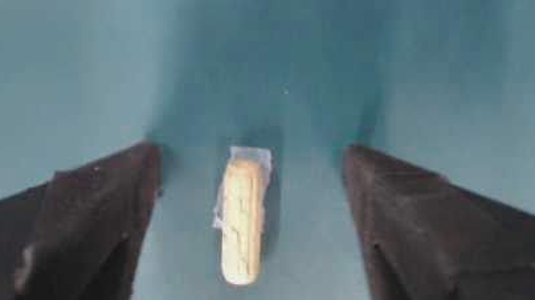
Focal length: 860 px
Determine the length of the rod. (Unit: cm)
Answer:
3.0 cm.
